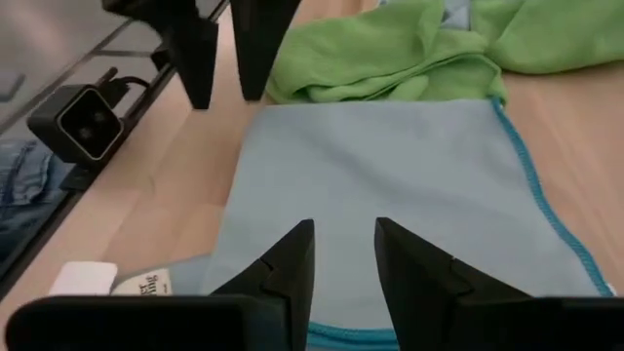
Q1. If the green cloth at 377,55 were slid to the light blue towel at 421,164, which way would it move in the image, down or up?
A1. down

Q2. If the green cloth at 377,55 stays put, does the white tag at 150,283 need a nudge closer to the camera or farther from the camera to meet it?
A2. farther

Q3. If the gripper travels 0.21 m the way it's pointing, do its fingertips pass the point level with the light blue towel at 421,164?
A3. yes

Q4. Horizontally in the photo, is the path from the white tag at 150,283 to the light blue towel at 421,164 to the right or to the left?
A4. right

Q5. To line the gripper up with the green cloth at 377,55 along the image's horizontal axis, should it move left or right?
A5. right

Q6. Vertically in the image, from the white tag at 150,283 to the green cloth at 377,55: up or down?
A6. up

